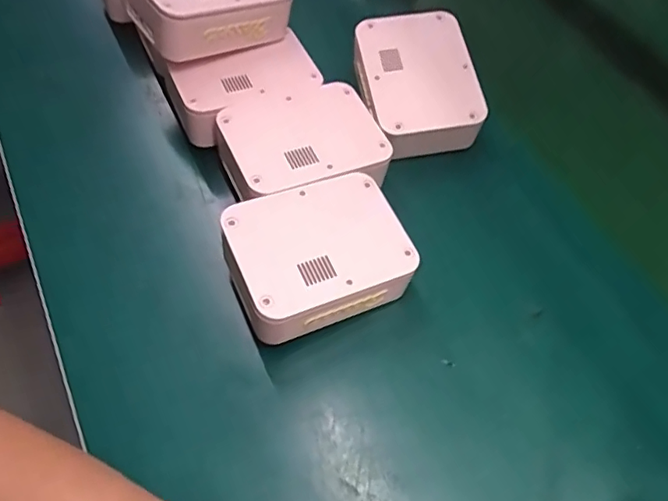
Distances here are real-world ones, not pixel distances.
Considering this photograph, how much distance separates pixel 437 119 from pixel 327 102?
0.314 feet

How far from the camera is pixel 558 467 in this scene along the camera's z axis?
1.266ft

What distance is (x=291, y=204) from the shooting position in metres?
0.421

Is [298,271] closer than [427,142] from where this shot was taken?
Yes

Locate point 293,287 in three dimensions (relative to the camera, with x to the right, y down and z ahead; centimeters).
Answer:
(-2.8, 2.5, 38.4)

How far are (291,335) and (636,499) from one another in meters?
0.257

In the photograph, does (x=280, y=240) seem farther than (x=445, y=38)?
No

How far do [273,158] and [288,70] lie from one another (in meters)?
0.106

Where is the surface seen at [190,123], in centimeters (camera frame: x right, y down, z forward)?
(-12.1, -10.7, 47.3)

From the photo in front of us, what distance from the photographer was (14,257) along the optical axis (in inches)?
44.38

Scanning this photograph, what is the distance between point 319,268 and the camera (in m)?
0.398

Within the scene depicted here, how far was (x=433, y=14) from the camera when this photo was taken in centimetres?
52.5

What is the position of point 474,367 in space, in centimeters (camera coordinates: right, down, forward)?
(10.5, 8.8, 42.0)

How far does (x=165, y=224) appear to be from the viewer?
0.485 meters

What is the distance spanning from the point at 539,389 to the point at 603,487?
7.4cm

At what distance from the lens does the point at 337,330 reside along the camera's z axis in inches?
16.77

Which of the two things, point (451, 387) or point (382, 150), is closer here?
point (451, 387)

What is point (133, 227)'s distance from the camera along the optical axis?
0.491 m

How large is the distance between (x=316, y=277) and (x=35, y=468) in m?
0.201

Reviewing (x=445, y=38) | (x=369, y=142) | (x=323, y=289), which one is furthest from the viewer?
(x=445, y=38)

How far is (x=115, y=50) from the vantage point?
34.92 inches

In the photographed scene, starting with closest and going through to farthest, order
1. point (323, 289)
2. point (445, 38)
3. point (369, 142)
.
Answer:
point (323, 289) → point (369, 142) → point (445, 38)

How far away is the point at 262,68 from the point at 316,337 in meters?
0.250
